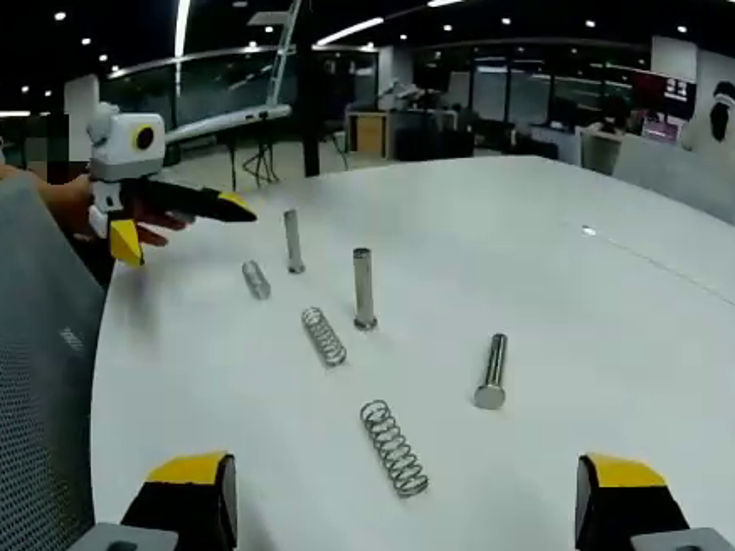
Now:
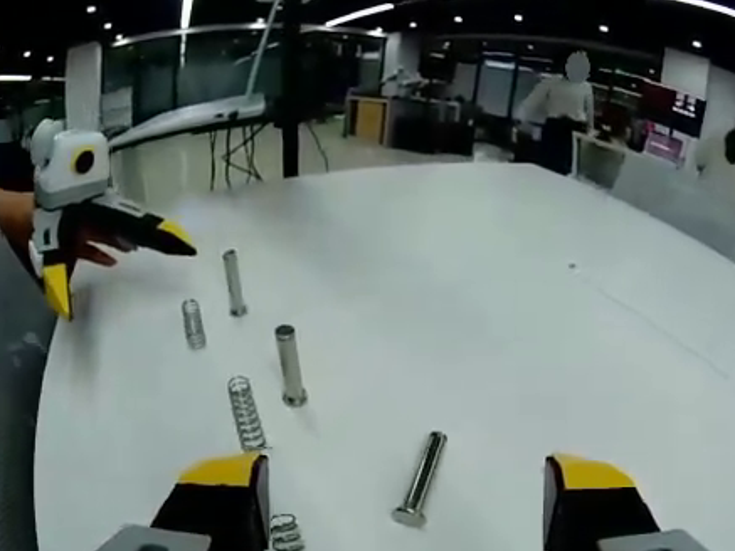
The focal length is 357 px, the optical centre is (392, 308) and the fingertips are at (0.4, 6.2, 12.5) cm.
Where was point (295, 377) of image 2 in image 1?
[368, 296]
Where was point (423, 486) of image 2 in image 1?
[496, 370]
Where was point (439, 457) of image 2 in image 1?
[505, 350]
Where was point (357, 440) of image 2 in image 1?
[428, 349]
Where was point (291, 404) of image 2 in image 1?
[363, 328]
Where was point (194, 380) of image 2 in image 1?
[264, 320]
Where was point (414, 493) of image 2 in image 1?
[490, 375]
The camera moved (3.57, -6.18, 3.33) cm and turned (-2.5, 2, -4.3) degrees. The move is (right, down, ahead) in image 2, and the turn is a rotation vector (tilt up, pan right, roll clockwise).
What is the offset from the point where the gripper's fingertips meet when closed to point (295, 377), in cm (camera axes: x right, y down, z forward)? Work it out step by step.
In image 1: (368, 296)
Lens distortion: small
Corrected for the turn = (368, 296) rotated by (2.5, -2, 4.3) degrees = (357, 278)
Shift in y = 278 - 377 = -99 px
Pixels from centre = 278 - 308 = -30 px
Depth = (focal length * move down - pixels from centre * move ahead) / shift = (357 * (-6.18) - (-30) * 3.33) / (-99) = (-2206.26 - (-99.9)) / (-99) = -2106.36 / (-99) = 21.3 cm
Right of the camera: about -6.1 cm
Down from the camera: about 4.3 cm
From the fingertips = (right, down, depth) - fingertips = (-6.1, 4.3, 21.3) - (0.4, 6.2, 12.5) = (-6.5, -1.9, 8.8) cm
Would closing now pinch that exact spot? no
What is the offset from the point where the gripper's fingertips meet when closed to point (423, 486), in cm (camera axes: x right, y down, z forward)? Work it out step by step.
In image 1: (496, 370)
Lens distortion: too large to triangulate
Depth by eye: about 17.3 cm
Right of the camera: about 1.6 cm
Down from the camera: about 9.5 cm
From the fingertips = (right, down, depth) - fingertips = (1.6, 9.5, 17.3) - (0.4, 6.2, 12.5) = (1.2, 3.3, 4.8) cm
Would closing now pinch that exact spot? no
